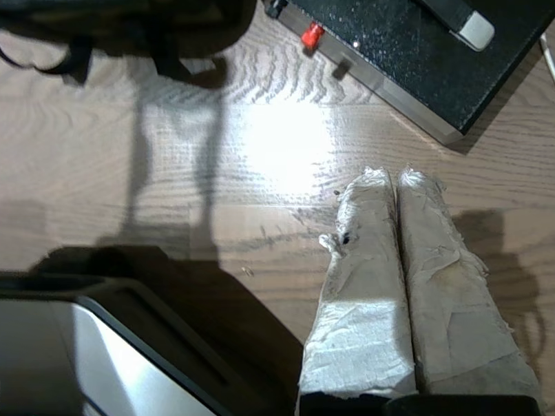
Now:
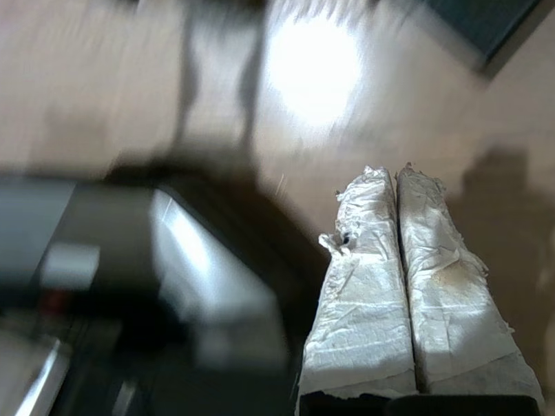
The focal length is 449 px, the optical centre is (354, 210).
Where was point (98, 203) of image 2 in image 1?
[0, 322]
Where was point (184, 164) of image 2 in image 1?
[131, 259]
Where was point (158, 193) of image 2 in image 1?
[77, 306]
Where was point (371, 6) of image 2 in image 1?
[335, 84]
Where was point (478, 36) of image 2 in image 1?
[451, 108]
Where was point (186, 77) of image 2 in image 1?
[135, 164]
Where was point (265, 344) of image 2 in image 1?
out of view
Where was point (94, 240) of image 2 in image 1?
out of view
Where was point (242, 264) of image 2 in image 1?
[184, 388]
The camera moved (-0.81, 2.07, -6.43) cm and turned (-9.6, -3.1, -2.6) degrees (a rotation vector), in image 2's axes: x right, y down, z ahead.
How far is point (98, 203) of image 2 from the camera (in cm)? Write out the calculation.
Same point in image 1: (0, 322)
Lens distortion: small
Without the rotation = (0, 322) rotated by (9.6, 3.1, 2.6) degrees = (43, 227)
Shift in x = 43 - 98 = -55 px
Pixels from centre = 43 - 354 = -311 px
Depth = (focal length · move right - pixels from centre · move ahead) / shift = (449 · (-0.81) - (-311) · (-6.43)) / (-55) = (-363.69 - 1999.73) / (-55) = -2363.42 / (-55) = 43.0 cm
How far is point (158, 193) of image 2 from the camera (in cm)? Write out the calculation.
Same point in image 1: (77, 306)
Lens distortion: small
Without the rotation = (77, 306) rotated by (9.6, 3.1, 2.6) degrees = (112, 216)
Shift in x = 112 - 158 = -46 px
Pixels from centre = 112 - 354 = -242 px
Depth = (focal length · move right - pixels from centre · move ahead) / shift = (449 · (-0.81) - (-242) · (-6.43)) / (-46) = (-363.69 - 1556.06) / (-46) = -1919.75 / (-46) = 41.7 cm
